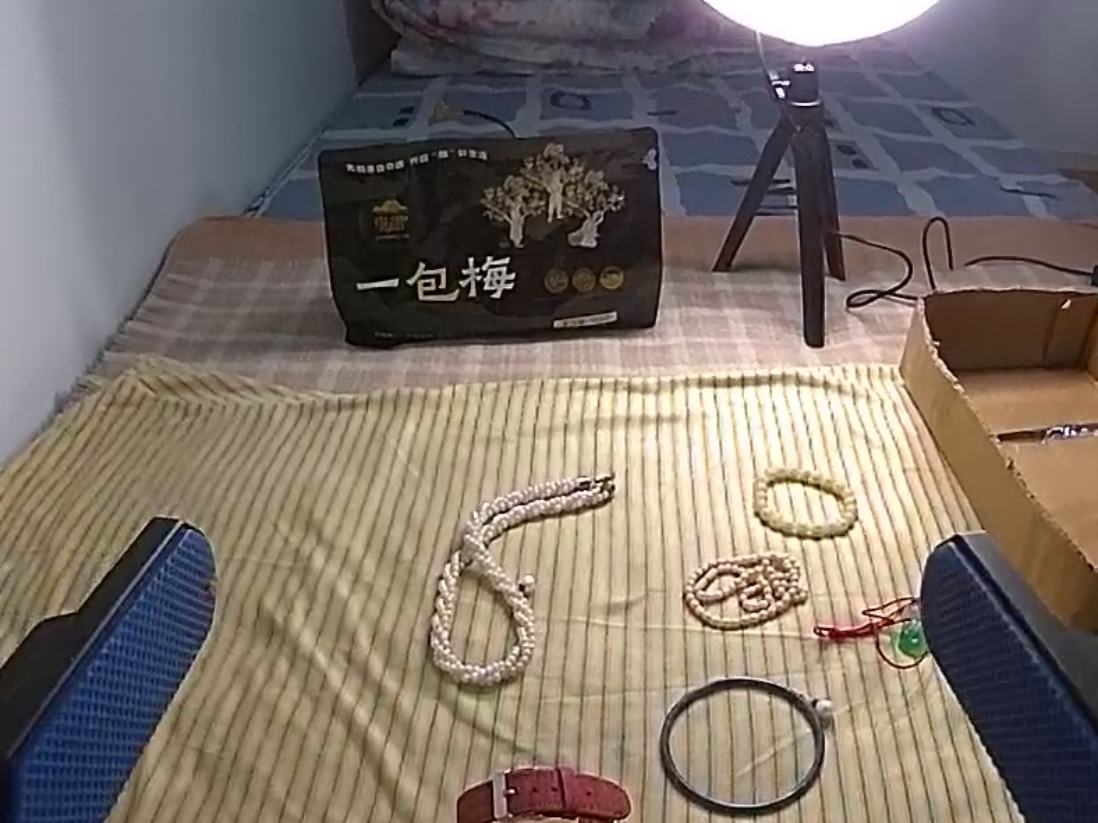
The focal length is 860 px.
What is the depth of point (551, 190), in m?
0.59
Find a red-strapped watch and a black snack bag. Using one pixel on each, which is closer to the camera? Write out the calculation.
Red-strapped watch: at (528, 813), depth ≈ 25.9 cm
Black snack bag: at (474, 236), depth ≈ 59.8 cm
Comparison: 25.9 < 59.8
Answer: red-strapped watch
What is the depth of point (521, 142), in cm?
57.7
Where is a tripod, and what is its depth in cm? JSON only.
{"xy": [800, 128], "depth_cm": 60.8}
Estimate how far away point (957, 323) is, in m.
0.55
